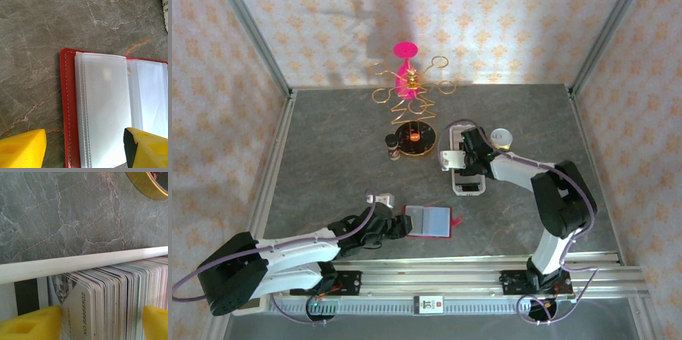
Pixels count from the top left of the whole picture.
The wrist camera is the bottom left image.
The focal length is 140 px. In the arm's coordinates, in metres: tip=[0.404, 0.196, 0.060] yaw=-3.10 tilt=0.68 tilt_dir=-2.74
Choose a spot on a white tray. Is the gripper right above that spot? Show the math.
White tray: pixel (75, 263)
Spot straight below the gripper: (102, 312)
Offset right in the image ≈ -0.019 m
Offset up in the image ≈ 0.036 m
Image right, in the arm's axes = (cos(yaw), sin(yaw)) = (cos(-3.10), sin(-3.10)) = (-0.999, -0.042)
Image up, in the arm's axes = (-sin(yaw), cos(yaw)) = (0.042, -0.999)
Move = offset right × image right + offset up × image up = -0.019 × (-0.999, -0.042) + 0.036 × (0.042, -0.999) = (0.020, -0.035) m
Target = tip + move = (0.404, 0.196) + (0.020, -0.035) = (0.424, 0.161) m
Length of the move = √(0.020² + (-0.035)²) = 0.040 m
Lined up (within 0.02 m)? 0.040 ≥ 0.02, so no
